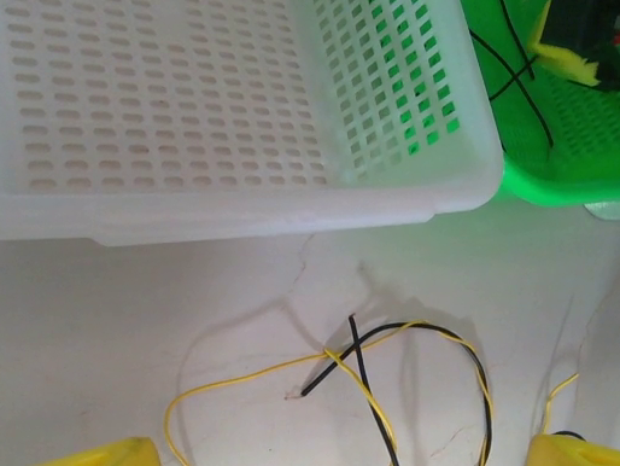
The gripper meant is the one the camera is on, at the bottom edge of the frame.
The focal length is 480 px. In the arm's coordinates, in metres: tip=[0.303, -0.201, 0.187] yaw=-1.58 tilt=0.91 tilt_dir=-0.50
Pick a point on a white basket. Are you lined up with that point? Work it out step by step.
White basket: at (189, 104)
Going straight down, the gripper lands at: (167, 450)
Offset right in the picture ≈ -0.008 m (measured parallel to the ground, though from here the point appears right of the landing spot)
Offset up in the picture ≈ 0.192 m
Picture right, in the arm's axes = (cos(yaw), sin(yaw)) = (cos(-1.58), sin(-1.58)) = (-0.009, -1.000)
Picture up, in the arm's axes = (-sin(yaw), cos(yaw)) = (1.000, -0.009)
Move = offset right * picture right + offset up * picture up = -0.008 * (-0.009, -1.000) + 0.192 * (1.000, -0.009) = (0.192, 0.006) m
Target = tip + move = (0.303, -0.201) + (0.192, 0.006) = (0.495, -0.195) m
Length of the move = sqrt(0.192^2 + 0.006^2) = 0.192 m
Lined up (within 0.02 m)? 0.192 >= 0.02, so no
